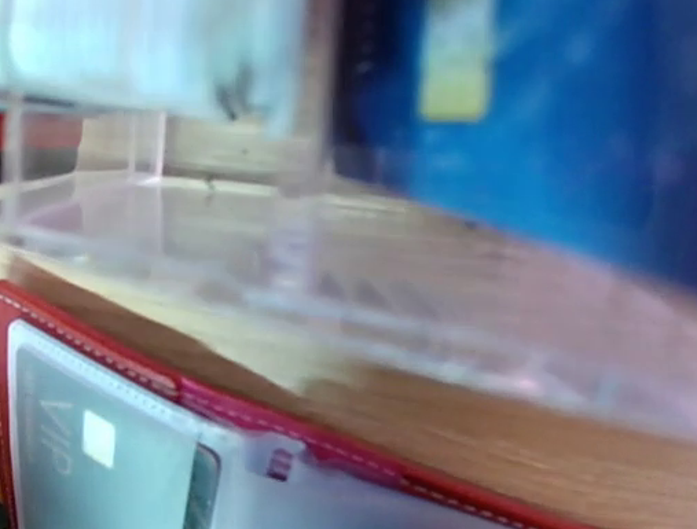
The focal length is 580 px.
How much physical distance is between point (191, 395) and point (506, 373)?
56 millimetres

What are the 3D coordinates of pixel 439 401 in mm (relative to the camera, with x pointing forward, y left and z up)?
(92, -15, -22)

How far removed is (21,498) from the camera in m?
0.122

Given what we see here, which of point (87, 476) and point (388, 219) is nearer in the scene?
point (388, 219)

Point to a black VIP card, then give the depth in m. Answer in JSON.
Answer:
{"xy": [92, 487], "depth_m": 0.110}

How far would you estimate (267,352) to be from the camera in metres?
0.100

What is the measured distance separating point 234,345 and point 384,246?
0.110ft

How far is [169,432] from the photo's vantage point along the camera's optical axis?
100 millimetres

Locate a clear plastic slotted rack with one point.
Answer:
(231, 226)

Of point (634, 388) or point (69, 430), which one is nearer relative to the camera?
point (634, 388)

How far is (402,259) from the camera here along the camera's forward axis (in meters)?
0.089

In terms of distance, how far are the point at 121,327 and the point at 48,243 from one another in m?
0.024

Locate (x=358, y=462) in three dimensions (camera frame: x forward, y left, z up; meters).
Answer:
(0.095, -0.002, -0.033)

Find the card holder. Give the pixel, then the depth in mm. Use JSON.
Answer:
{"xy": [329, 439], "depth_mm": 97}

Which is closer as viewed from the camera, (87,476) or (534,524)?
(534,524)

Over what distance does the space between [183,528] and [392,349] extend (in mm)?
56

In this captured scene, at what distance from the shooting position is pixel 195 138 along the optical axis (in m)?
0.098

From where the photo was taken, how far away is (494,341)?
8.7cm

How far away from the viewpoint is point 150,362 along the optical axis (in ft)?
0.348

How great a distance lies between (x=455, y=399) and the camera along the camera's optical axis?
0.091 metres
